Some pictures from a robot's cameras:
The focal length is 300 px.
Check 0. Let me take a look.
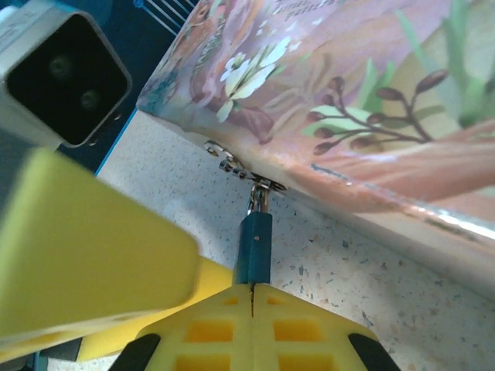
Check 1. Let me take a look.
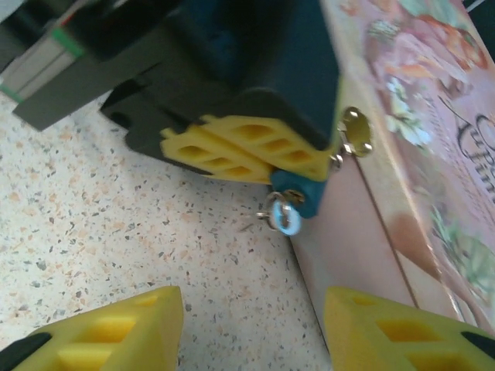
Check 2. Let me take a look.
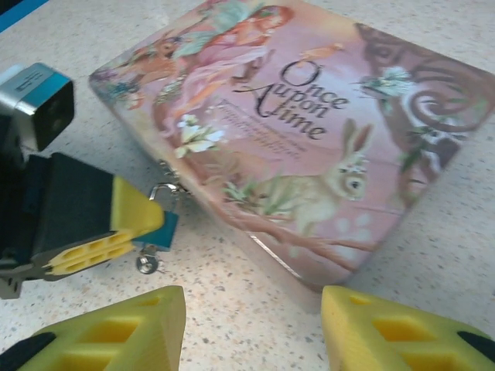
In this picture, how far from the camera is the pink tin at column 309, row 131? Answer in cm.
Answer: 18.3
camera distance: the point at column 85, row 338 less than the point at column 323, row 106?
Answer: Yes
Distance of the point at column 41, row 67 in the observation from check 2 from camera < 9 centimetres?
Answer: No
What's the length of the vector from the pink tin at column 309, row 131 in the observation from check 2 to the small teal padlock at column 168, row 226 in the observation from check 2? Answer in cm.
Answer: 10.9
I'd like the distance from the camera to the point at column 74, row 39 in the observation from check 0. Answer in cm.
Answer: 11.6
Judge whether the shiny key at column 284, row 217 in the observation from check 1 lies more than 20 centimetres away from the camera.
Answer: No
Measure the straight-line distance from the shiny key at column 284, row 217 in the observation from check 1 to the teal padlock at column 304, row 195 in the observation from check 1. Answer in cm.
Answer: 1.2
